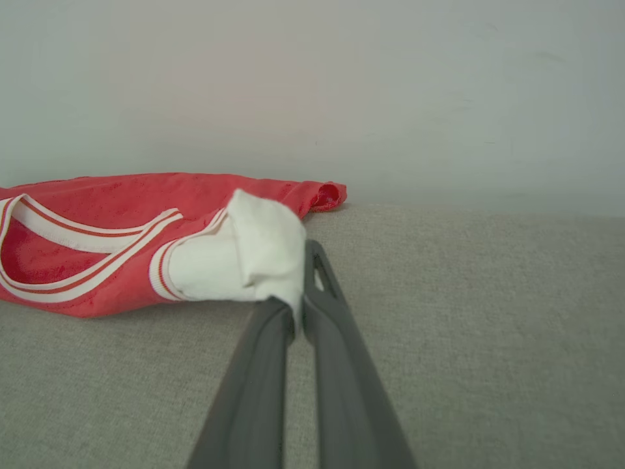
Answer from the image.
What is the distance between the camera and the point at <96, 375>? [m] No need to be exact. 0.19 metres
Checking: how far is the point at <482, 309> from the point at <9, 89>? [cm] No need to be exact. 64 centimetres
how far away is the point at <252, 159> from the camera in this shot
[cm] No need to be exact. 46 centimetres
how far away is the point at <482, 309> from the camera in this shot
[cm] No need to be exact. 21 centimetres
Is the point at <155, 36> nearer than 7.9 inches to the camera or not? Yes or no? no
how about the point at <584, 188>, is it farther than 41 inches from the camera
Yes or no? no
